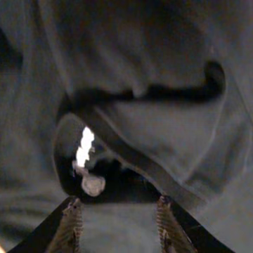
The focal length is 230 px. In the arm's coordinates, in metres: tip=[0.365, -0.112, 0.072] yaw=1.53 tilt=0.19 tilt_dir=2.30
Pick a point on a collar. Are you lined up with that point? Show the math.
Collar: at (132, 152)
Spot straight below the gripper: (104, 144)
Gap right in the image ≈ 0.021 m
Gap up in the image ≈ -0.009 m
Image right, in the arm's axes = (cos(yaw), sin(yaw)) = (cos(1.53), sin(1.53)) = (0.041, 0.999)
Image up, in the arm's axes = (-sin(yaw), cos(yaw)) = (-0.999, 0.041)
Move = gap right × image right + gap up × image up = 0.021 × (0.041, 0.999) + (-0.009) × (-0.999, 0.041) = (0.010, 0.021) m
Goal = tip + move = (0.365, -0.112) + (0.010, 0.021) = (0.375, -0.091) m
Distance to move = √(0.010² + 0.021²) = 0.023 m
Lined up (within 0.02 m)? 0.023 ≥ 0.02, so no
